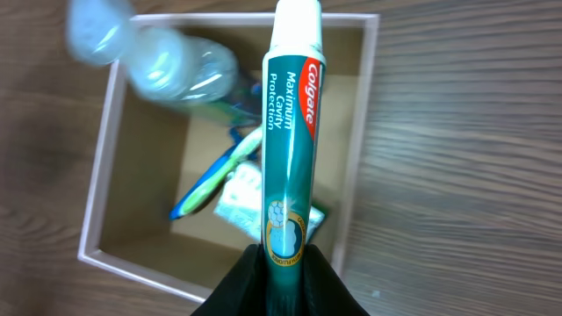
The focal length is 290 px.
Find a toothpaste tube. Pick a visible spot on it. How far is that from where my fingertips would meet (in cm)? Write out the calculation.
Where the fingertips would meet: at (277, 261), depth ≈ 9.5 cm
Toothpaste tube: at (293, 60), depth ≈ 7.7 cm
Forward = object depth - fingertip depth = 7.7 - 9.5 = -1.8 cm
Right of the fingertips ≈ 0.4 cm
Down from the fingertips ≈ -6.1 cm
Straight-line distance = sqrt(forward^2 + right^2 + down^2) = sqrt((-1.8)^2 + 0.4^2 + (-6.1)^2) = 6.4 cm
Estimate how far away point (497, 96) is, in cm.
23.0
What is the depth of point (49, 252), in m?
0.359
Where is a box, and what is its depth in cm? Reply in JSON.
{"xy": [161, 146], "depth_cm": 27.5}
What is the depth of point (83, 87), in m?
0.363
